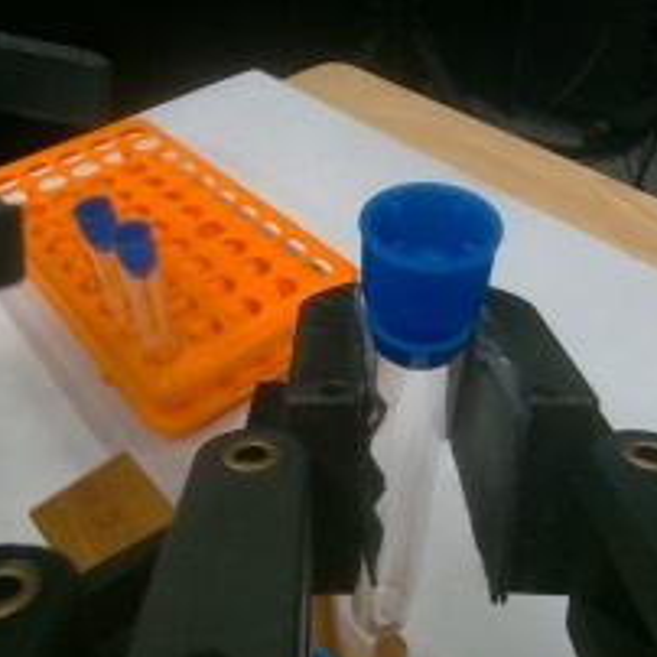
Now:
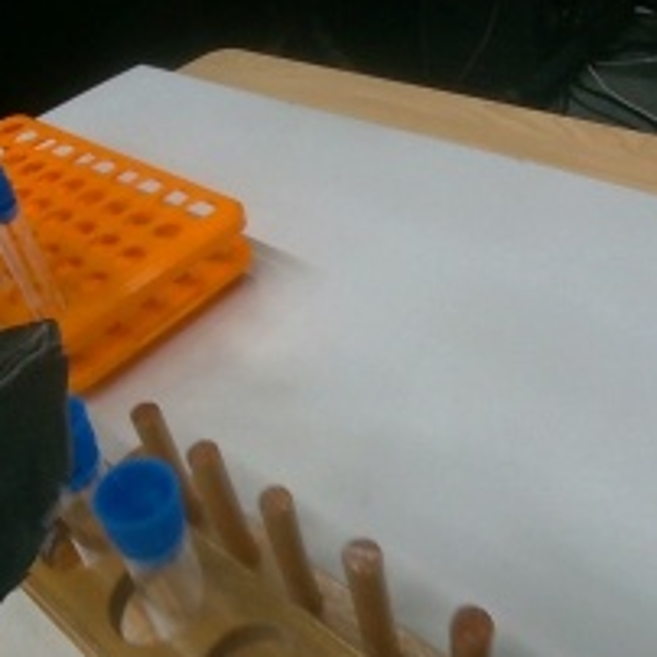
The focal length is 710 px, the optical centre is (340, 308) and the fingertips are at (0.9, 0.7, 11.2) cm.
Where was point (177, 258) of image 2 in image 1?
[291, 317]
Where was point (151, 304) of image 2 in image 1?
[259, 360]
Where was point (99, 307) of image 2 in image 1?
[213, 359]
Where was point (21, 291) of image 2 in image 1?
[139, 329]
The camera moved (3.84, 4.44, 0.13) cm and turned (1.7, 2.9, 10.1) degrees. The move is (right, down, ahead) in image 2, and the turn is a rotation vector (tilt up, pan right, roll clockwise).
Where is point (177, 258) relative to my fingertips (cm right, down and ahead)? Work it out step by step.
In image 1: (291, 317)
Lens distortion: small
With the camera's turn undone = (291, 317) rotated by (-1.7, -2.9, -10.1) degrees = (259, 350)
Shift in y = 350 − 258 = 92 px
Pixels from centre = 350 − 308 = 42 px
Depth = (focal length × move down − pixels from centre × move ahead) / shift = (710 × 4.44 − 42 × 0.13) / 92 = (3152.4 − 5.46) / 92 = 3146.94 / 92 = 34.2 cm
Right of the camera = (x − centre x) × depth / focal length = (177 − 340) × 34.2 / 710 = -7.9 cm
Down from the camera = (y − centre y) × depth / focal length = (258 − 308) × 34.2 / 710 = -2.4 cm
Offset = (right, down, depth) − fingertips = (-7.9, -2.4, 34.2) − (0.9, 0.7, 11.2) = (-8.8, -3.1, 23.0) cm
Between the fingers? no
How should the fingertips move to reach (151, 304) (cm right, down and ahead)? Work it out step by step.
In image 1: (259, 360)
Lens distortion: small
With the camera's turn undone = (259, 360) rotated by (-1.7, -2.9, -10.1) degrees = (235, 398)
Shift in y = 398 − 304 = 94 px
Pixels from centre = 398 − 308 = 90 px
Depth = (focal length × move down − pixels from centre × move ahead) / shift = (710 × 4.44 − 90 × 0.13) / 94 = (3152.4 − 11.7) / 94 = 3140.7 / 94 = 33.4 cm
Right of the camera = (x − centre x) × depth / focal length = (151 − 340) × 33.4 / 710 = -8.9 cm
Down from the camera = (y − centre y) × depth / focal length = (304 − 308) × 33.4 / 710 = -0.2 cm
Offset = (right, down, depth) − fingertips = (-8.9, -0.2, 33.4) − (0.9, 0.7, 11.2) = (-9.8, -0.9, 22.2) cm
Between the fingers? no
